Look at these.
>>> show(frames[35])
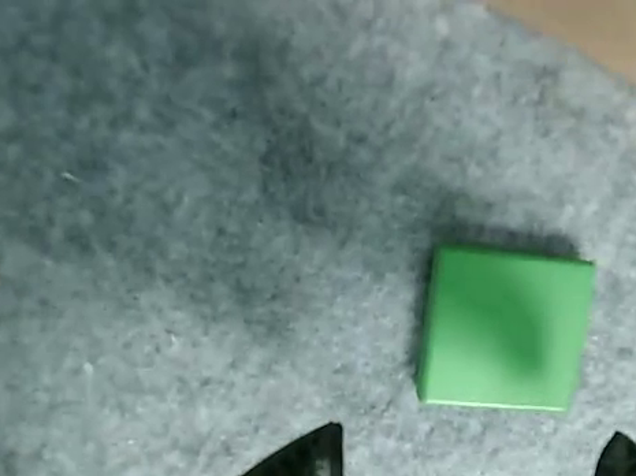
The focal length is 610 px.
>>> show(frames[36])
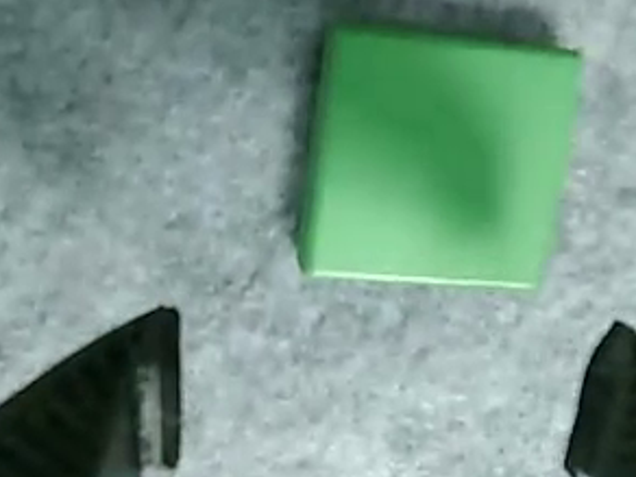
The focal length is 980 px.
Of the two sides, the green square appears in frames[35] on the right.
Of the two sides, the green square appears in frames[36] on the right.
